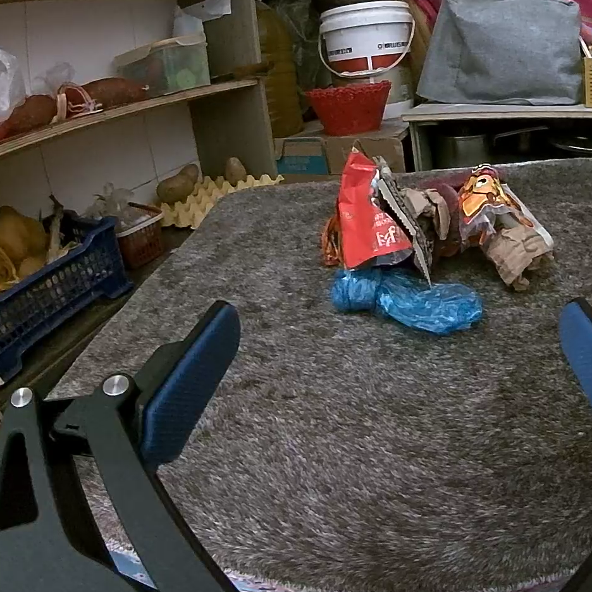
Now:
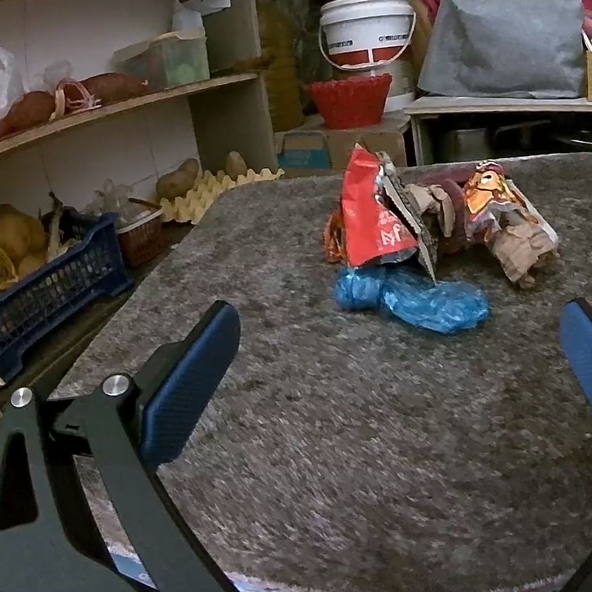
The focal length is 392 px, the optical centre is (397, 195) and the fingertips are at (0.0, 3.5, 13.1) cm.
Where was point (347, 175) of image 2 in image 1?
[344, 179]
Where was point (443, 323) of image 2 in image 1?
[437, 324]
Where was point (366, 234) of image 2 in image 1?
[362, 236]
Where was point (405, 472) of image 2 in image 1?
[398, 470]
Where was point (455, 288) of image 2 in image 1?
[449, 289]
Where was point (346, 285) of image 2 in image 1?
[343, 287]
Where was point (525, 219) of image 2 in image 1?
[520, 221]
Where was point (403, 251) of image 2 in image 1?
[398, 253]
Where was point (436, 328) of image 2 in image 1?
[430, 329]
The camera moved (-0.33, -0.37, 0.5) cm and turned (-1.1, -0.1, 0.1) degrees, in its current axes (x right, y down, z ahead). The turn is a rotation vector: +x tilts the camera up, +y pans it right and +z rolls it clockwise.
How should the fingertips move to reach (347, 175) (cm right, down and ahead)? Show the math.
Same point in image 1: (344, 179)
Lens distortion: small
Corrected for the turn = (344, 179) rotated by (1.1, 0.1, -0.1) degrees = (345, 172)
Parallax in y = 172 - 175 = -3 px, too small to triangulate
Depth by eye ≈ 30.3 cm
Right of the camera = (x - centre x) · depth / focal length = (347 - 397) · 30.3 / 392 = -3.9 cm
Down from the camera = (y - centre y) · depth / focal length = (175 - 195) · 30.3 / 392 = -1.5 cm
Offset = (right, down, depth) - fingertips = (-3.9, -1.5, 30.3) - (0.0, 3.5, 13.1) = (-3.9, -5.0, 17.2) cm
Between the fingers? no
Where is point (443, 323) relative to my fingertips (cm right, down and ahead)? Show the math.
Same point in image 1: (437, 324)
Lens distortion: small
Corrected for the turn = (437, 324) rotated by (1.1, 0.1, -0.1) degrees = (438, 316)
Parallax in y = 316 - 323 = -7 px, too small to triangulate
Depth by eye ≈ 26.7 cm
Right of the camera ≈ 3.3 cm
Down from the camera ≈ 9.1 cm
Offset = (right, down, depth) - fingertips = (3.3, 9.1, 26.7) - (0.0, 3.5, 13.1) = (3.3, 5.6, 13.6) cm
Between the fingers? no
